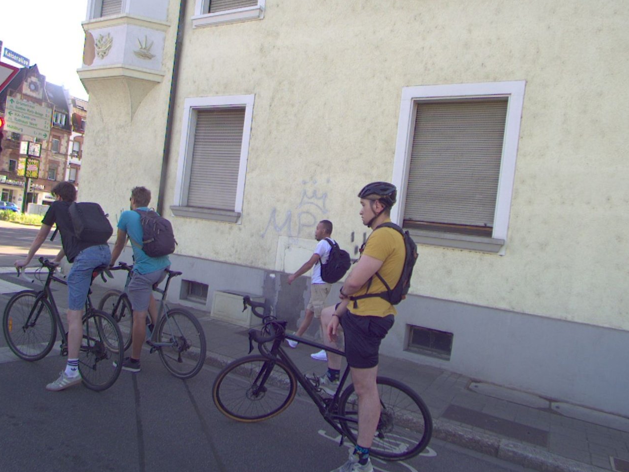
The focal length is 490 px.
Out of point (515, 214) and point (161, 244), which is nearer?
point (161, 244)

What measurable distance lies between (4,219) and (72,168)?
37.0 m

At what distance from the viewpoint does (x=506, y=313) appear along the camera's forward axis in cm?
621

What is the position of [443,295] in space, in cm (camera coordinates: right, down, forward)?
(167, 76, 660)

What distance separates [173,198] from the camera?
28.7 feet

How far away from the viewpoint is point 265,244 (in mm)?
7844

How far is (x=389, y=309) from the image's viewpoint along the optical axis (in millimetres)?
3333

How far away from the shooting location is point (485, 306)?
638cm

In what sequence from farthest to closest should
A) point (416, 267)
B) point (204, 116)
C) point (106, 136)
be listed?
point (106, 136)
point (204, 116)
point (416, 267)

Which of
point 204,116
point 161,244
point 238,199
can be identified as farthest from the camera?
point 204,116

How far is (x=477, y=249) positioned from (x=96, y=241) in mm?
4531

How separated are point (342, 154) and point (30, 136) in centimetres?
734

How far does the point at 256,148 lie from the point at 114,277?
4015mm

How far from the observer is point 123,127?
939 centimetres

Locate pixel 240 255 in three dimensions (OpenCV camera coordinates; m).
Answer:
(-1.23, 0.31, 8.03)

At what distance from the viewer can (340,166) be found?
732 cm

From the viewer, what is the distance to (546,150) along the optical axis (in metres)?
6.17

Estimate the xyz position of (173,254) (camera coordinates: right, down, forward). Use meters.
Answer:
(-1.48, 0.19, 4.99)

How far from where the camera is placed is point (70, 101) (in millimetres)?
64878

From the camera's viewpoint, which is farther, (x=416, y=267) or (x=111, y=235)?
(x=111, y=235)

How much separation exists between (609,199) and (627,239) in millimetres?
471

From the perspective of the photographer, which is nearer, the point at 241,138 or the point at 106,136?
the point at 241,138

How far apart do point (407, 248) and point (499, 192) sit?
3.57m
